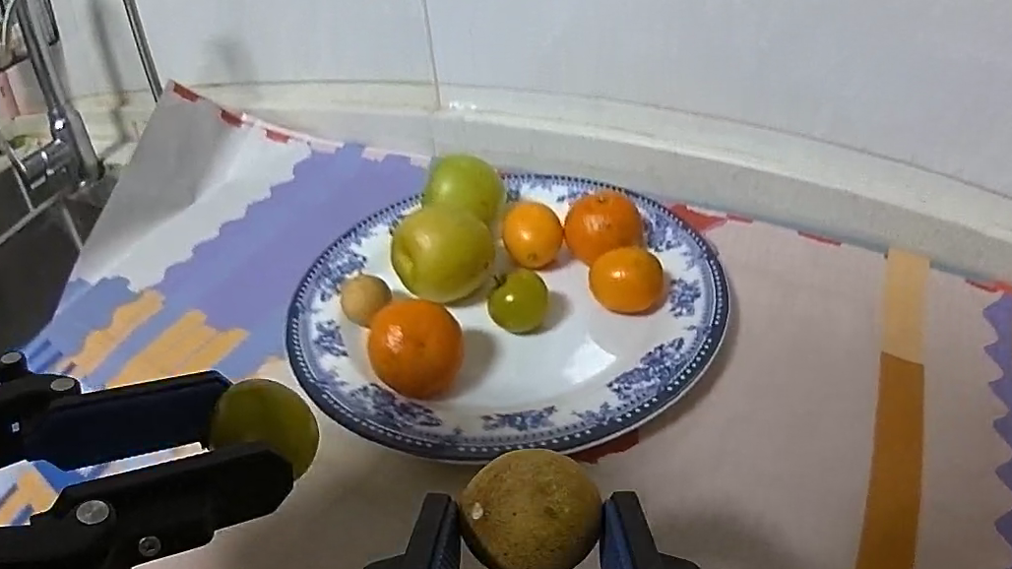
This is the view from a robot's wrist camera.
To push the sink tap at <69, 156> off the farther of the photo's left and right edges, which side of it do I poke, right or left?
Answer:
left
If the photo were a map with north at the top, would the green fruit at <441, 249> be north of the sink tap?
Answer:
no
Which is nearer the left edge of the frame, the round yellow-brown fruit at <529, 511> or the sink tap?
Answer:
the sink tap
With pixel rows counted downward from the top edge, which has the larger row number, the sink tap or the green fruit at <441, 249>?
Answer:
the green fruit
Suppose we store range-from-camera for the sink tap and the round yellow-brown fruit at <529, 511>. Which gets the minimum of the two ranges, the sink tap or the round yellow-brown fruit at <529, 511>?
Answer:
the round yellow-brown fruit
